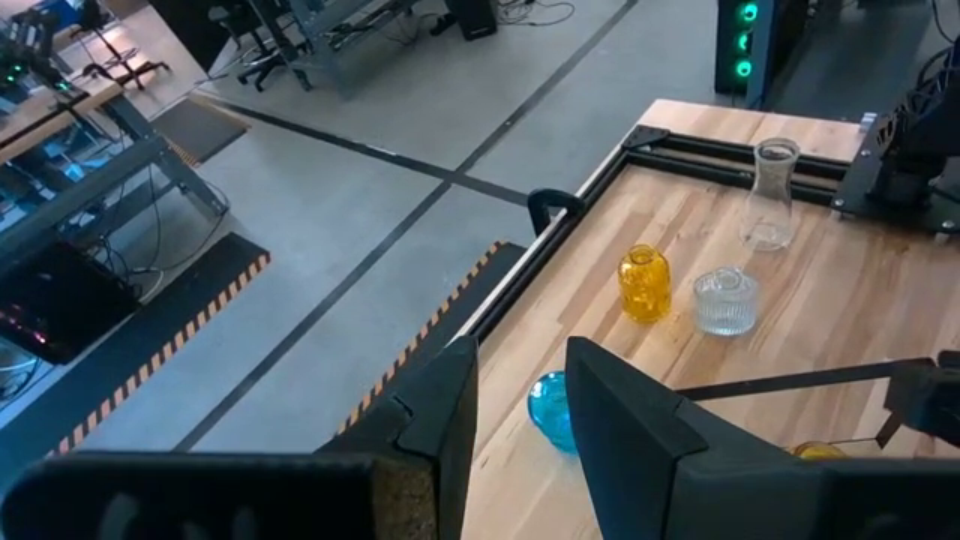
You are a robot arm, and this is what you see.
Prompt: Work out where to send the fingers, relative to themselves, to reach the blue vase. Measure in cm. No need to be exact.
Response: right by 5, down by 24 and forward by 32

